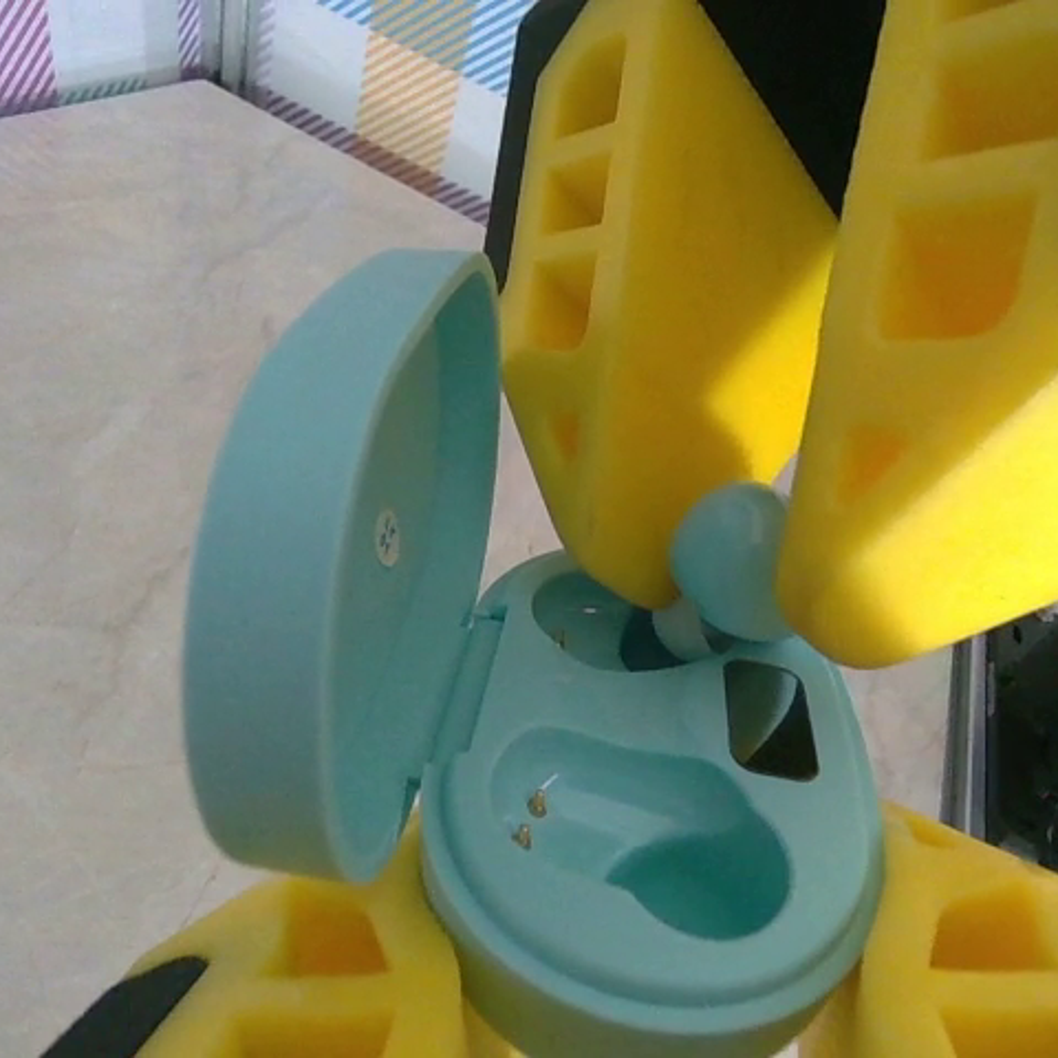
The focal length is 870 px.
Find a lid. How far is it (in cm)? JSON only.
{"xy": [344, 527], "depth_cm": 5.2}
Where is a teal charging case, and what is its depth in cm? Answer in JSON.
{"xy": [653, 832], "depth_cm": 7.5}
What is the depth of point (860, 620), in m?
0.07
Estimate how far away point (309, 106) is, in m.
0.78
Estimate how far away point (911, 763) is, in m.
0.45
